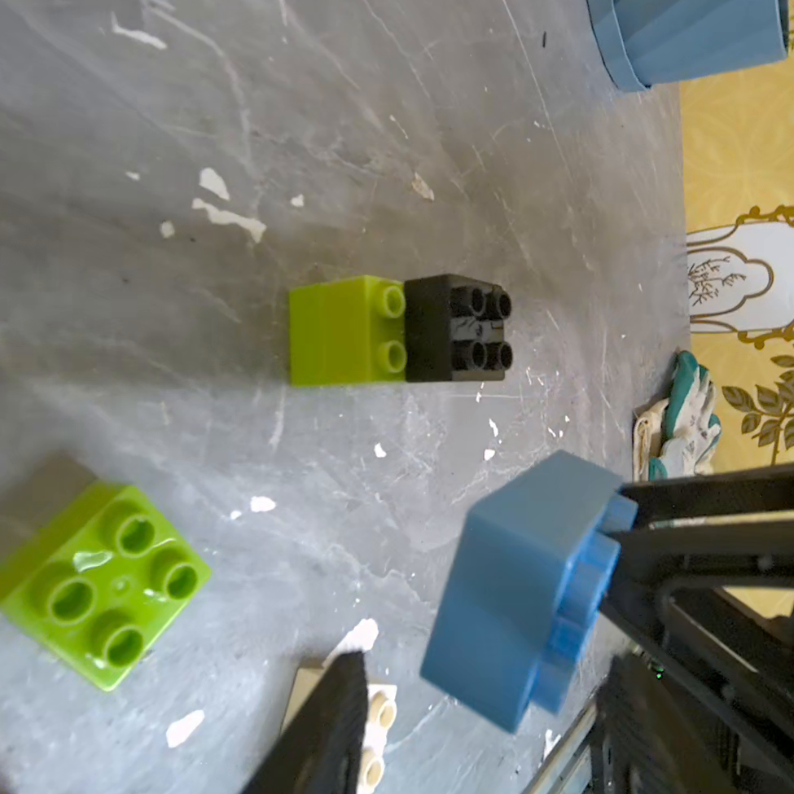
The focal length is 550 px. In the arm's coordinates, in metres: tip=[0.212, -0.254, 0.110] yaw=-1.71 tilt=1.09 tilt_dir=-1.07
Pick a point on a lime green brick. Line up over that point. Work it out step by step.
Lime green brick: at (98, 585)
Spot straight below the gripper: (167, 589)
Gap right in the image ≈ -0.025 m
Gap up in the image ≈ 0.009 m
Image right, in the arm's axes = (cos(yaw), sin(yaw)) = (cos(-1.71), sin(-1.71)) = (-0.139, -0.990)
Image up, in the arm's axes = (-sin(yaw), cos(yaw)) = (0.990, -0.139)
Move = gap right · image right + gap up · image up = -0.025 · (-0.139, -0.990) + 0.009 · (0.990, -0.139) = (0.012, 0.023) m
Target = tip + move = (0.212, -0.254) + (0.012, 0.023) = (0.224, -0.231) m
Length of the move = √(0.012² + 0.023²) = 0.026 m
Lined up before the move (within 0.02 m)? 0.026 ≥ 0.02, so no
